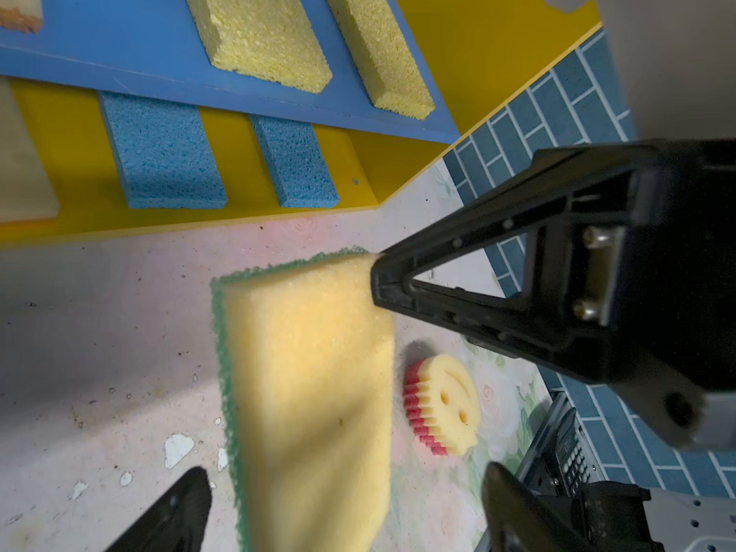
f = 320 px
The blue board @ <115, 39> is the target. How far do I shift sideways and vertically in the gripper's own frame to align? 95 mm left, then 118 mm up
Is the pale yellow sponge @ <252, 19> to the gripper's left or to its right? left
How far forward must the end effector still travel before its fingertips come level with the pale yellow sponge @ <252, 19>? about 156 mm
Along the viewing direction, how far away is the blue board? about 138 mm
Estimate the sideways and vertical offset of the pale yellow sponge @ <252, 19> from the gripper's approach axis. 46 mm left, then 134 mm up
